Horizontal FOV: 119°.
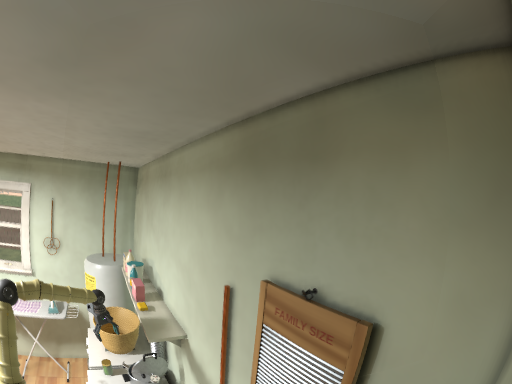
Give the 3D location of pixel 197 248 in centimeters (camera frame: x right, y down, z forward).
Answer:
(-24.4, 23.6, 99.5)

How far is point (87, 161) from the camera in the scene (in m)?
2.245

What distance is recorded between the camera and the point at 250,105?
25.78 inches

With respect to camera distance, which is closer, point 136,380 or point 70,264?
point 136,380

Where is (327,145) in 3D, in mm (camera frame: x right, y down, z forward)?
(149, -97, 495)

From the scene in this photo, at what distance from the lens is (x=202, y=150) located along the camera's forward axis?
103.9 centimetres

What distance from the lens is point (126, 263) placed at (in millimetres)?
1726

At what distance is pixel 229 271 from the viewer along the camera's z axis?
0.770 metres

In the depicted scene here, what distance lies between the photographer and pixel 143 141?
3.943 ft

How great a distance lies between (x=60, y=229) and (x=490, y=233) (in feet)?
10.061

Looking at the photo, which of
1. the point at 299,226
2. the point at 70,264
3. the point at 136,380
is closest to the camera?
the point at 299,226

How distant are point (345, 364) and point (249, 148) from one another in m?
0.616

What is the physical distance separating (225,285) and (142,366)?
866mm

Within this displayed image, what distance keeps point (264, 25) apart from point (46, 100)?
0.740 meters

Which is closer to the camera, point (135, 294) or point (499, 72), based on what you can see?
point (499, 72)

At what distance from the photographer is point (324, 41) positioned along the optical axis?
1.095ft

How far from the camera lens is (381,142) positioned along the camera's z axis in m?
0.393

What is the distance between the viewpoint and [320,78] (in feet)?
1.511

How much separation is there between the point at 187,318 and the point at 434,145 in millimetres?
1185

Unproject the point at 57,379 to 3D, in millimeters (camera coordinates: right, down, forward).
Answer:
(-2182, 2061, 1514)

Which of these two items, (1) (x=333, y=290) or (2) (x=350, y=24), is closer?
(2) (x=350, y=24)

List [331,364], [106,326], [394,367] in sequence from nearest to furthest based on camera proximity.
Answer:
1. [394,367]
2. [331,364]
3. [106,326]

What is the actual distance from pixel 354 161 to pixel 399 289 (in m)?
0.245
